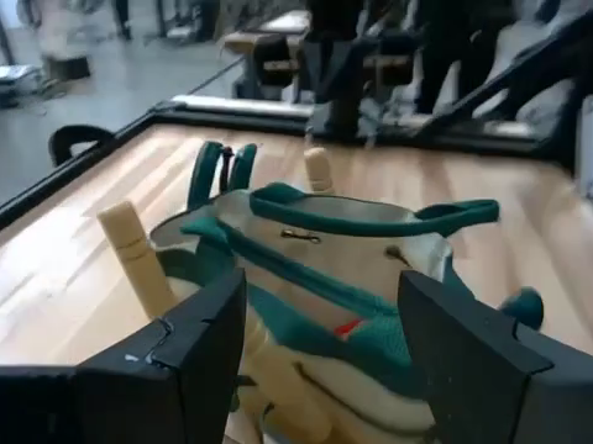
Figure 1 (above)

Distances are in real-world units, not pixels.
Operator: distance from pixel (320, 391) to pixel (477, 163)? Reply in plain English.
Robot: I'd say 23.7 inches.
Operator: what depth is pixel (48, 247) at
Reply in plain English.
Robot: About 17.5 inches from the camera.
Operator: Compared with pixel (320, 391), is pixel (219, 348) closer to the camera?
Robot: Yes.
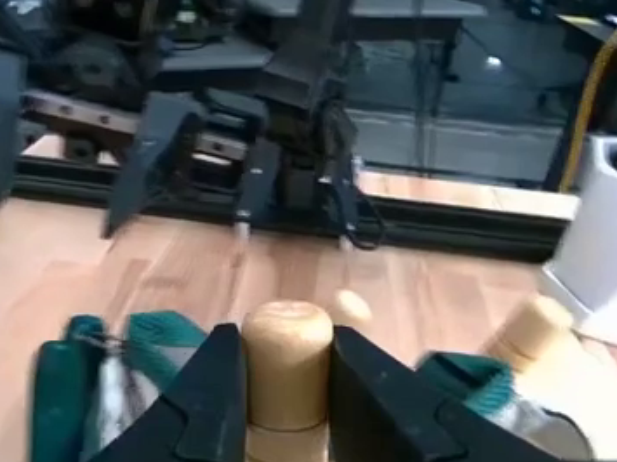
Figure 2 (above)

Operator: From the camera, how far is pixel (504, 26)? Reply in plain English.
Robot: 132.9 inches from the camera.
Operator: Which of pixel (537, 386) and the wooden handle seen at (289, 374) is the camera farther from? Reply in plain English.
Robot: My answer is pixel (537, 386).
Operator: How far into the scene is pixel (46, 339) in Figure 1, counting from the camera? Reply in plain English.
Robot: I'd say 13.2 inches.
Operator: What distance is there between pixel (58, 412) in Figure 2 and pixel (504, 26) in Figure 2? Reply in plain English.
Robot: Looks like 142.5 inches.
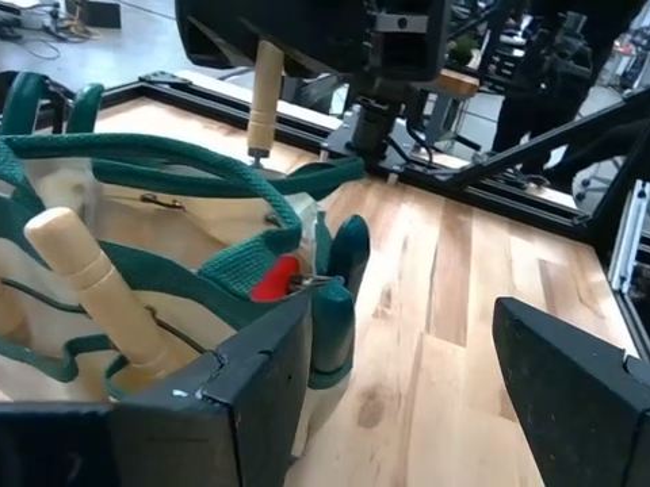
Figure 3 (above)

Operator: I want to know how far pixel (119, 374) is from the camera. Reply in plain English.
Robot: It's 6.6 inches away.
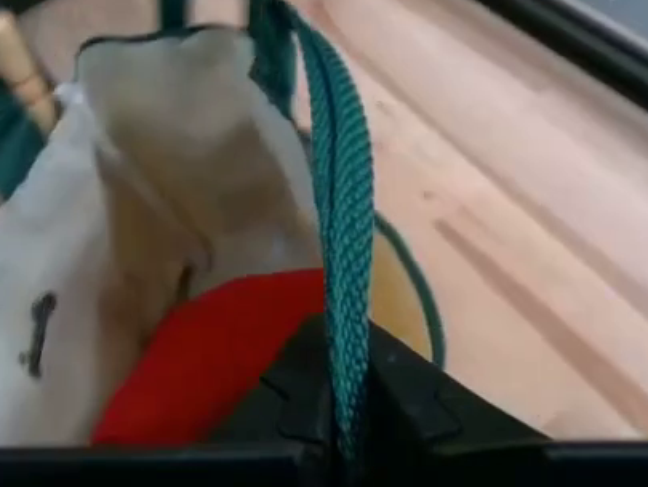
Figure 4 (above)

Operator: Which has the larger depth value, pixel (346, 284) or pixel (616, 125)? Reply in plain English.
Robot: Probably pixel (616, 125).
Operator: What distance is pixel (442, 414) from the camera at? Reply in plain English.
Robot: Maybe 2.5 inches.
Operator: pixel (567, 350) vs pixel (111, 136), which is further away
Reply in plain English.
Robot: Pixel (567, 350) is more distant.
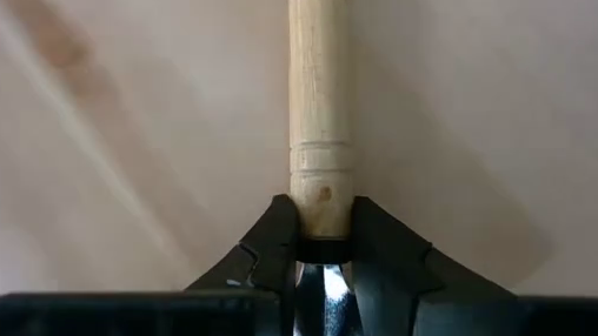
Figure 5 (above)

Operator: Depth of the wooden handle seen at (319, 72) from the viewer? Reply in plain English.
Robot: It's roughly 3.9 inches from the lens.
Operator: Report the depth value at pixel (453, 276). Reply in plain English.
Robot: It's about 2.6 inches away.
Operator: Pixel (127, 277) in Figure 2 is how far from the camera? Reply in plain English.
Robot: Somewhere near 19.2 inches.
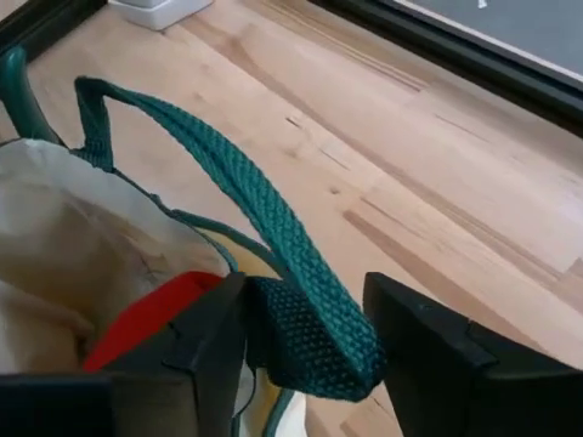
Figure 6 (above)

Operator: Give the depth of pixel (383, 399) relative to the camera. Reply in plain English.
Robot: 8.4 inches from the camera.
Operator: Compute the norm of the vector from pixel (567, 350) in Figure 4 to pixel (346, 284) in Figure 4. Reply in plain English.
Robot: Around 8.2 inches.
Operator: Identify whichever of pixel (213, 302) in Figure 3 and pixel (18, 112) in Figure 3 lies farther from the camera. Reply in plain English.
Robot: The more distant is pixel (18, 112) in Figure 3.
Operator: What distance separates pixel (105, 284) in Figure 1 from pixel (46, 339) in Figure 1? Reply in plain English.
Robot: approx 3.0 inches
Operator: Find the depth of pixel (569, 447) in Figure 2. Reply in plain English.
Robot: It's about 7.9 inches away.
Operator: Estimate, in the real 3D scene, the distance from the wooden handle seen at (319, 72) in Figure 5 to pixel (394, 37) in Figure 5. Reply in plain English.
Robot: About 1.6 inches, straight-line.
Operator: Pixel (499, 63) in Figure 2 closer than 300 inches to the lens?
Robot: Yes.
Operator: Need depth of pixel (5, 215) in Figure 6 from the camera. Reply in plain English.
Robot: About 7.0 inches.
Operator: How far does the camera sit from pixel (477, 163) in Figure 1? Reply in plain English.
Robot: Approximately 26.7 inches.
